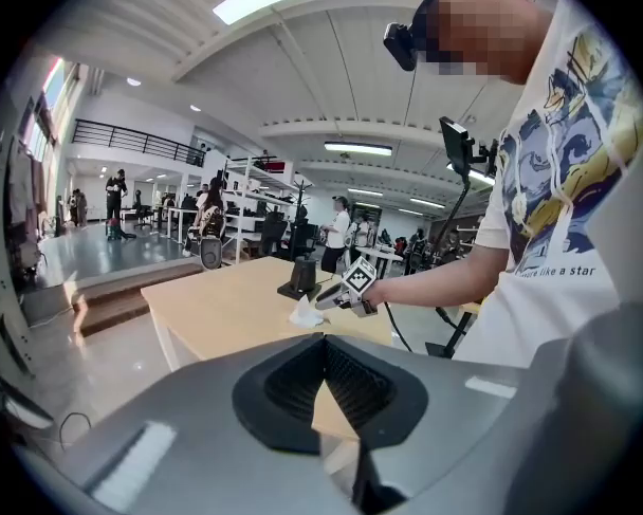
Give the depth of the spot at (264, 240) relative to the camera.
Its depth is about 2.389 m.
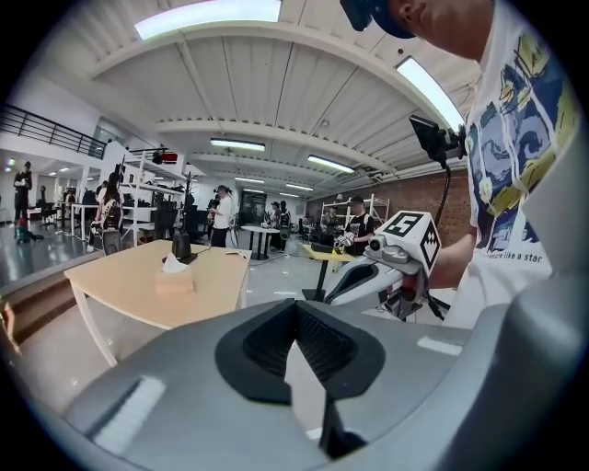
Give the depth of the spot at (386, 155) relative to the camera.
Its depth is about 2.561 m.
